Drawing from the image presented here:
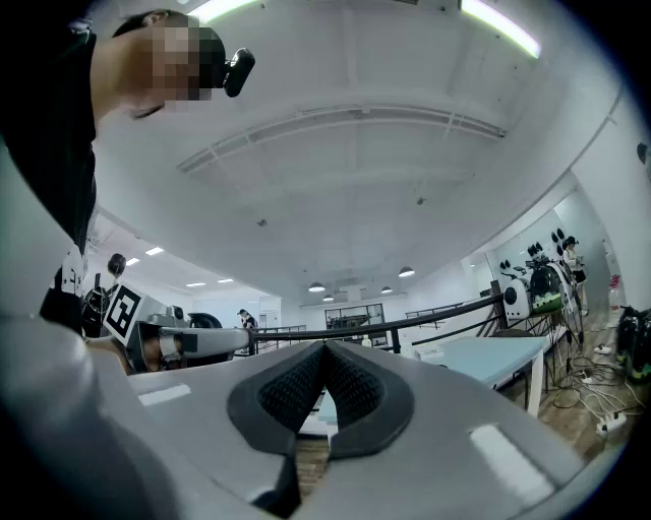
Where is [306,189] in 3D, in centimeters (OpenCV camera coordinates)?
(-39.2, -154.5, 301.6)

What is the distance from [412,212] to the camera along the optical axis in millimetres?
3886

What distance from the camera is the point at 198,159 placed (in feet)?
5.737

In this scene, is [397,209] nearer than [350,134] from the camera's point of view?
No

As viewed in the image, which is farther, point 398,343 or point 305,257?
point 305,257

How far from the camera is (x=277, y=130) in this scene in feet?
5.758

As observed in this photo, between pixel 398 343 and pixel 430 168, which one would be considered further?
pixel 430 168

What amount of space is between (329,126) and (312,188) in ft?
4.354

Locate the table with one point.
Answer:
[487,359]

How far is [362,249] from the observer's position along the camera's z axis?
18.000ft

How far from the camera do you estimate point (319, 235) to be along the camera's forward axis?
14.921 ft

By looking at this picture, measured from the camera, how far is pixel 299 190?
9.918ft

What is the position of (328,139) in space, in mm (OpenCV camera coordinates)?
(43, -1993, 2079)

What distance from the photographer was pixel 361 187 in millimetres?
3078

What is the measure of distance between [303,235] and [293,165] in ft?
7.261

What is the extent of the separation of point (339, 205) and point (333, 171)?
968 mm

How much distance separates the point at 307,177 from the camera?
9.000ft

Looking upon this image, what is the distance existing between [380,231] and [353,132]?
10.214ft
